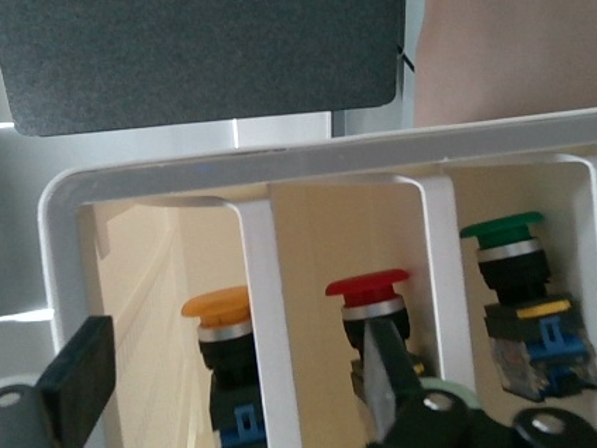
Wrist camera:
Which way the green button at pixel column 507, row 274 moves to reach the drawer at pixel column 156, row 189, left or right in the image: left.
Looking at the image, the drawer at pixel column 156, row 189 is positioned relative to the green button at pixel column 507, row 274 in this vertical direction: up.
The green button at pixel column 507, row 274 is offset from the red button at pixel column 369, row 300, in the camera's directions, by 2.5 in to the right, 0.4 in up and 0.2 in forward.
